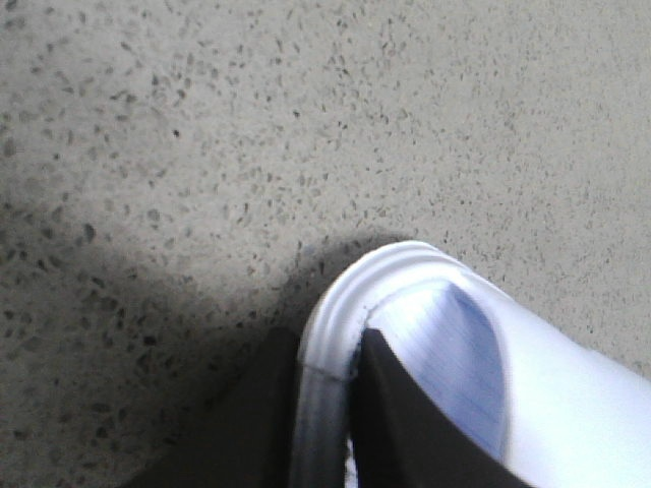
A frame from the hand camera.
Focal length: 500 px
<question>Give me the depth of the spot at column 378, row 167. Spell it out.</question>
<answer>One hundred fifty-five millimetres</answer>
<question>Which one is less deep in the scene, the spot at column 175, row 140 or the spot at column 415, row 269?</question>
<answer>The spot at column 175, row 140</answer>
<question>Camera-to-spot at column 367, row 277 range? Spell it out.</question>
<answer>One hundred twenty-nine millimetres</answer>
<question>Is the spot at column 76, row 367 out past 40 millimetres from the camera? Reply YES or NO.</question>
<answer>YES</answer>
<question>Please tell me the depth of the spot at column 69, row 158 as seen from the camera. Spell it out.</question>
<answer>Ninety-seven millimetres</answer>
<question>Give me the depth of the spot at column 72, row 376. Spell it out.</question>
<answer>Ninety-six millimetres</answer>
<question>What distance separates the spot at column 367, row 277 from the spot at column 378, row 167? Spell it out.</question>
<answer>Forty-one millimetres</answer>
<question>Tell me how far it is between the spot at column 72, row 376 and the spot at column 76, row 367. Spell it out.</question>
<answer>Two millimetres</answer>
